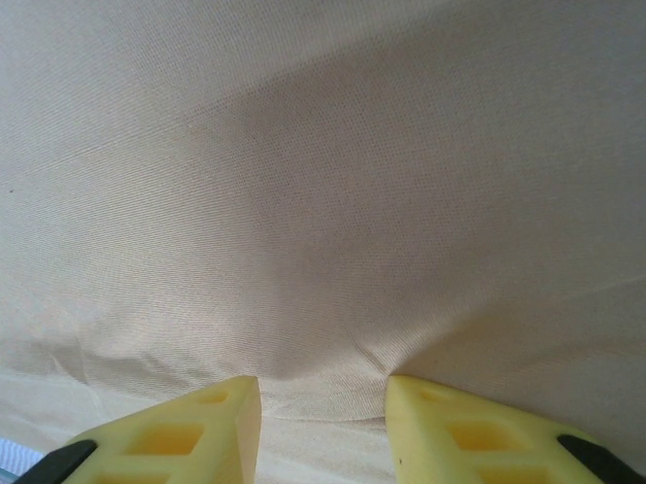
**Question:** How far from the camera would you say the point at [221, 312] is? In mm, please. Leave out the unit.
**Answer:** 106

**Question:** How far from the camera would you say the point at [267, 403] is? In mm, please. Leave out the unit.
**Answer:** 122

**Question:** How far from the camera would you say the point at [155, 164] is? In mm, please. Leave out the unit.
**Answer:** 85

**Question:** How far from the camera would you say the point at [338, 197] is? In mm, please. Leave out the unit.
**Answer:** 71

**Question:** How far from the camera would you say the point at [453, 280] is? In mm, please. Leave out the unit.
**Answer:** 71

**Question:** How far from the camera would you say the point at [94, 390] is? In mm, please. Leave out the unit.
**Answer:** 183

